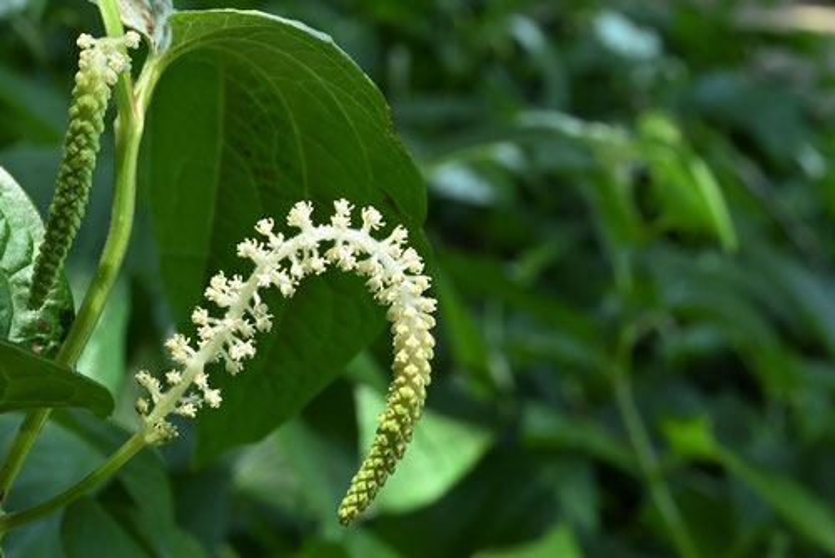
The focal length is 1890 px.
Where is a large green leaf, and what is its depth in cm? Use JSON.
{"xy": [258, 167], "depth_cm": 41.4}
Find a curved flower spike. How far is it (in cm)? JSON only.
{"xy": [254, 316], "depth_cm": 34.5}
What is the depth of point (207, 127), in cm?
43.4
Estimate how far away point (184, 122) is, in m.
0.440
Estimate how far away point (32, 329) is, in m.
0.353
